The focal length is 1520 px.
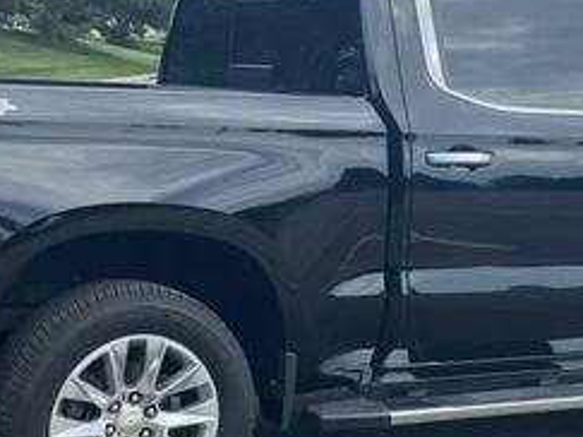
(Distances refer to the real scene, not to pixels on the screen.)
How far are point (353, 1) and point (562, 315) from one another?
52.6 inches

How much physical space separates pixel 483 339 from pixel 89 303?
1.40 metres

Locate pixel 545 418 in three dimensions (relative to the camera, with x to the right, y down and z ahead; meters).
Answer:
(1.10, 0.87, 6.55)

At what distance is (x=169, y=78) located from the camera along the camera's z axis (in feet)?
22.1

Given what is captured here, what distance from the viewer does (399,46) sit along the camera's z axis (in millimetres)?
5268

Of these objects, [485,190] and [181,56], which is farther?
[181,56]

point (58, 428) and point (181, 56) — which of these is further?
point (181, 56)

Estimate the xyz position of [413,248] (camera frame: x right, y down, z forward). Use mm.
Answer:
(414, 101, 5136)

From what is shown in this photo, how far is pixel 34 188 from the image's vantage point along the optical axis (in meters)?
4.60

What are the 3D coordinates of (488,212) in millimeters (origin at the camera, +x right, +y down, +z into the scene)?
(677, -21, 5210)

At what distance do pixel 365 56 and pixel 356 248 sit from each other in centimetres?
69

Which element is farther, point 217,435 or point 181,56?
point 181,56

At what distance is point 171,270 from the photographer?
5.19 m

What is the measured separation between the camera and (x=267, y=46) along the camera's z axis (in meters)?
5.91

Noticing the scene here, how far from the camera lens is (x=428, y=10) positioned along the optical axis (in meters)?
5.39

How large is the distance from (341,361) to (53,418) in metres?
1.02

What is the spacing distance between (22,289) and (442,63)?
165cm

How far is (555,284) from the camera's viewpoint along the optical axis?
5.34 meters

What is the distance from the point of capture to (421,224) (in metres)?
5.13

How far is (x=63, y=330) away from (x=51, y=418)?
0.27 meters

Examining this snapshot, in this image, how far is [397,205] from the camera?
5083mm
